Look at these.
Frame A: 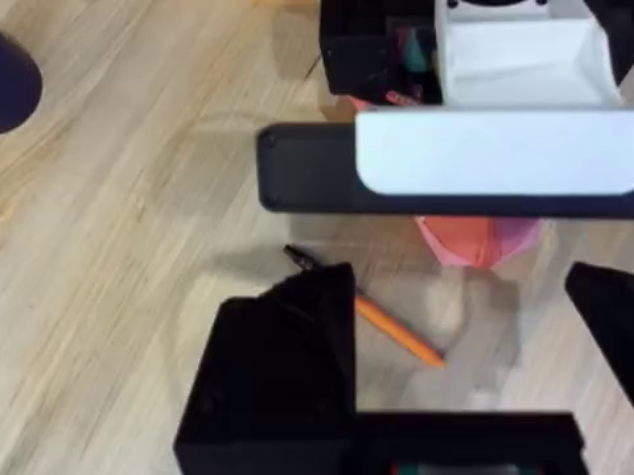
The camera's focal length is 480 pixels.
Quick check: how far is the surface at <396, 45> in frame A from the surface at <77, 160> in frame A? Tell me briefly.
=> Estimated: 10.2 in.
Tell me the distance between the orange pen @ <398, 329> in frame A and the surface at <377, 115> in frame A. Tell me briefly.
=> Estimated: 9.7 in.
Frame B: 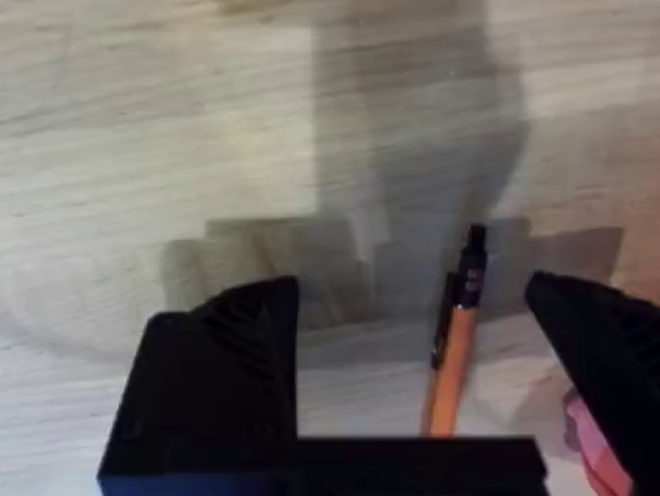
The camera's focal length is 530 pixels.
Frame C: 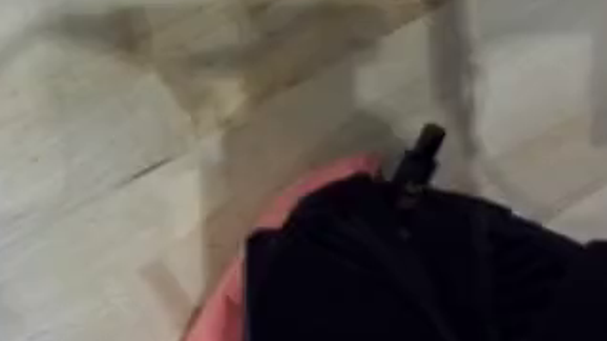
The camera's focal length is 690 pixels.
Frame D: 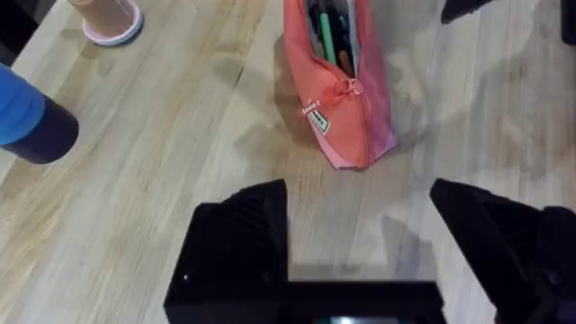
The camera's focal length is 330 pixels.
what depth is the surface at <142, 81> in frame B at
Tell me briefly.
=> Maybe 6.7 in.
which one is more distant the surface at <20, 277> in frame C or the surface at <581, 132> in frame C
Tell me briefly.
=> Farther: the surface at <581, 132> in frame C
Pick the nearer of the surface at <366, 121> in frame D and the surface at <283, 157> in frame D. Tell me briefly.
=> The surface at <366, 121> in frame D is the nearer one.
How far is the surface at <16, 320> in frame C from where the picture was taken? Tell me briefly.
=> It's 14.1 in away.
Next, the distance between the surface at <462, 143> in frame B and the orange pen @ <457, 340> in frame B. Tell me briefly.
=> About 3.1 in apart.
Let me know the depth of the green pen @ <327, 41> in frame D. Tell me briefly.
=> I'd say 14.8 in.
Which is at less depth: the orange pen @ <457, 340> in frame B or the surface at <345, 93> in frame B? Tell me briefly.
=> The surface at <345, 93> in frame B, by the look of it.
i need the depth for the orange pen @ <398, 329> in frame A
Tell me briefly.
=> It's roughly 13.8 in from the lens.
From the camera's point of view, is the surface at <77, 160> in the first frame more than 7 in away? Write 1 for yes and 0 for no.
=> 1
